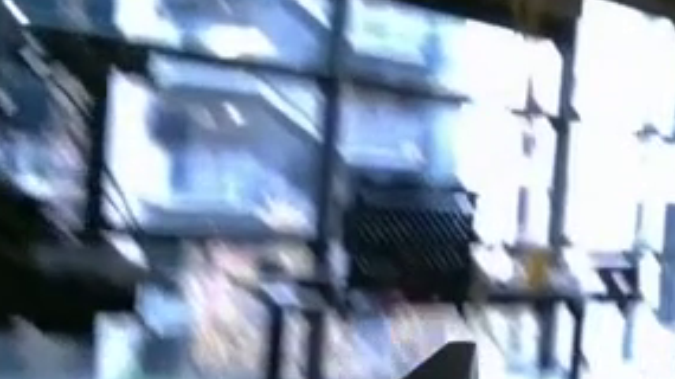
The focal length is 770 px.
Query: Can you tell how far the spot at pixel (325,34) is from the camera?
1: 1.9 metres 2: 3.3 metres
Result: 2
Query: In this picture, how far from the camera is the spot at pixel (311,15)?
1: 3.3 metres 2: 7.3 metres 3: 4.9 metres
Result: 1
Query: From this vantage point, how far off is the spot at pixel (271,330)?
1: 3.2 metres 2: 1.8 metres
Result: 1
